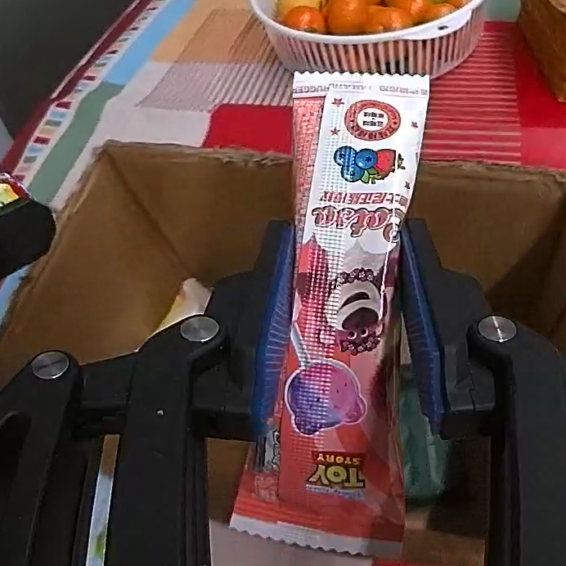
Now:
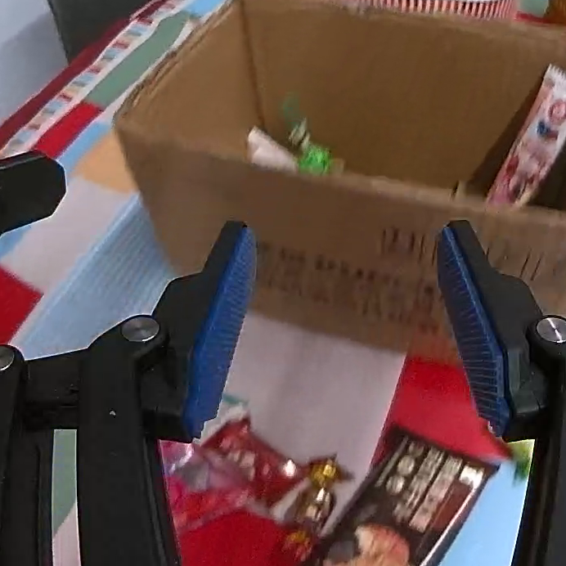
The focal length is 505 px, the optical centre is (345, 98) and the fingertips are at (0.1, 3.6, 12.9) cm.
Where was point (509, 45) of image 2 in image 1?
[470, 190]
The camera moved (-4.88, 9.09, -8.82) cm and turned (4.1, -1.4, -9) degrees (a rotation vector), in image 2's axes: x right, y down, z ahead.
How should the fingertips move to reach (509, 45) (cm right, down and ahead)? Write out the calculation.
Match in image 1: (470, 190)
Lens distortion: small
Corrected for the turn = (470, 190) rotated by (-4.1, 1.4, 9) degrees = (466, 248)
Shift in y = 248 - 45 = 203 px
Pixels from centre = 248 - 98 = 150 px
Depth = (focal length × move down - pixels from centre × move ahead) / shift = (505 × 9.09 - 150 × (-8.82)) / 203 = (4590.45 - (-1323)) / 203 = 5913.45 / 203 = 29.1 cm
Right of the camera ≈ 9.8 cm
Down from the camera ≈ -3.2 cm
Offset = (right, down, depth) - fingertips = (9.8, -3.2, 29.1) - (0.1, 3.6, 12.9) = (9.7, -6.8, 16.2) cm
If I closed now, would that point be between the fingertips? no
